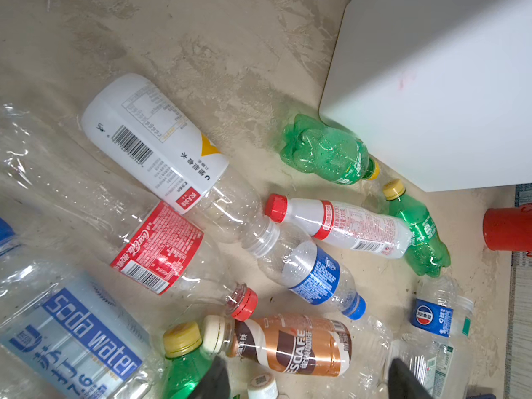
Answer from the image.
Is the fingertip distance to the green bottle at pixel [322, 150] shorter than 20 cm? Answer: no
What depth does the camera see the blue label at pixel [316, 289] at? Answer: approximately 31.1 cm
How should I move, left or right, to get my gripper in line with the white-labelled bottle at pixel [341, 224]? Answer: right
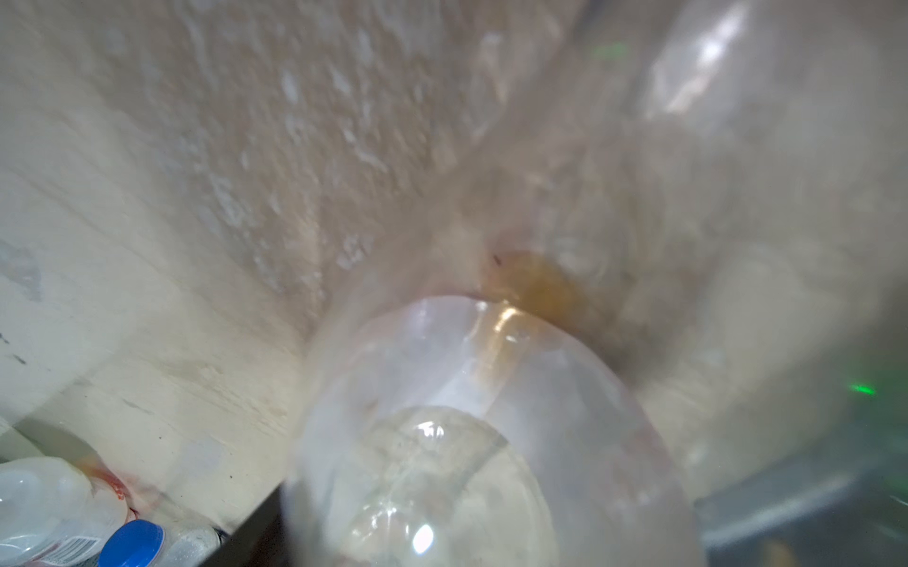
Is the fingertip distance to the blue cap shorter than 14 cm? Answer: no
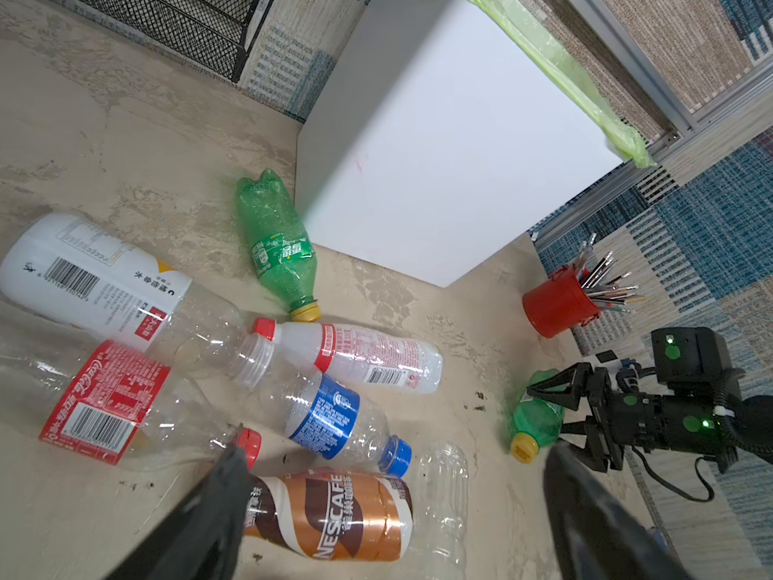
Is the fingertip distance to the green bottle at pixel [282, 250] shorter than 71 cm? Answer: yes
